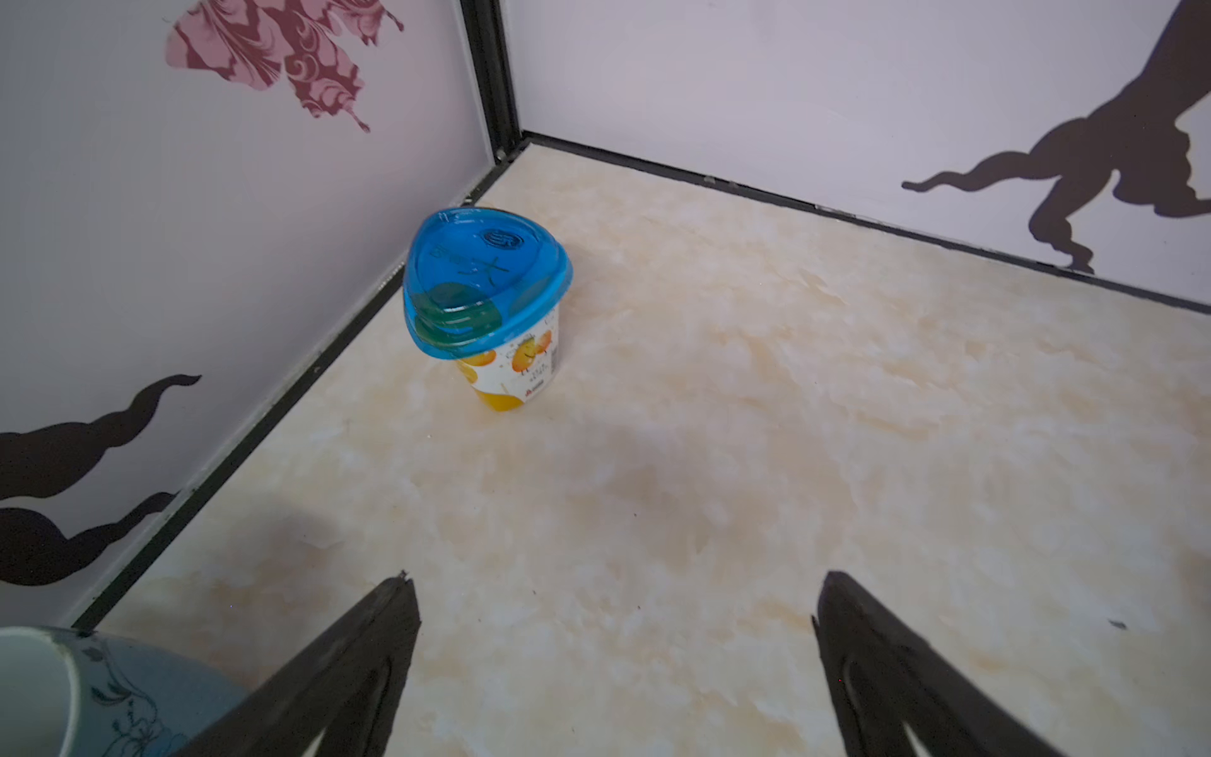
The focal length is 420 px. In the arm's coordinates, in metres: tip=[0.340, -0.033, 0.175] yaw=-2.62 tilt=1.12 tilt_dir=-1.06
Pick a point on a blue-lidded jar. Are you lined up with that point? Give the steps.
Blue-lidded jar: pixel (489, 266)
Spot straight below the gripper: (605, 663)
Gap right in the image ≈ -0.065 m
Gap up in the image ≈ 0.166 m
Image right, in the arm's axes = (cos(yaw), sin(yaw)) = (cos(-2.62), sin(-2.62)) = (-0.867, -0.498)
Image up, in the arm's axes = (-sin(yaw), cos(yaw)) = (0.498, -0.867)
Move = gap right × image right + gap up × image up = -0.065 × (-0.867, -0.498) + 0.166 × (0.498, -0.867) = (0.139, -0.112) m
Goal = tip + move = (0.340, -0.033) + (0.139, -0.112) = (0.479, -0.145) m
Length of the move = √(0.139² + (-0.112)²) = 0.179 m
Lined up (within 0.02 m)? 0.179 ≥ 0.02, so no
